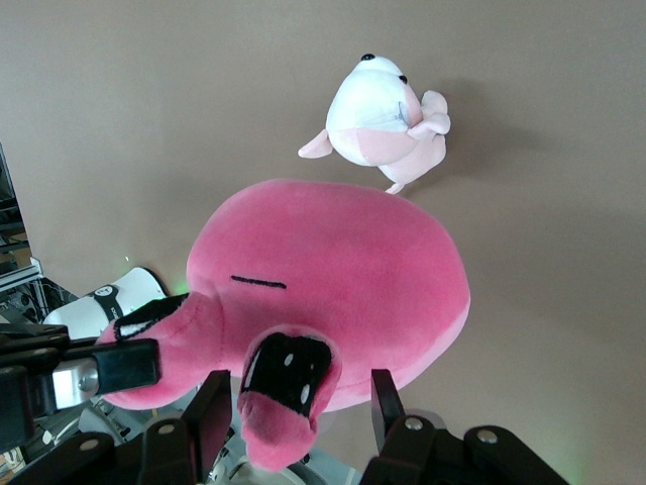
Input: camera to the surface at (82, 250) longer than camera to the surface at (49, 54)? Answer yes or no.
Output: yes
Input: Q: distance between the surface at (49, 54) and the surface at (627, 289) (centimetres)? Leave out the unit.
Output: 122.8
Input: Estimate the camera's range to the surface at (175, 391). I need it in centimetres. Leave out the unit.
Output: 19.3
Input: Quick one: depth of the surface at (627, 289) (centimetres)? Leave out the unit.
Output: 47.0
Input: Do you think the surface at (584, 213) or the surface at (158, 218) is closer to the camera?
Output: surface at (584, 213)
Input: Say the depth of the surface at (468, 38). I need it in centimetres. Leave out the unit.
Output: 46.6
